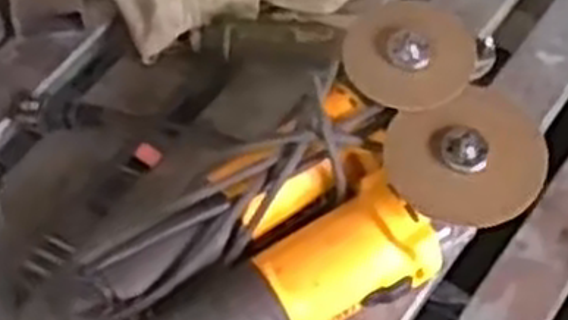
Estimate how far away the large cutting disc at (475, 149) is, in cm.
69.4
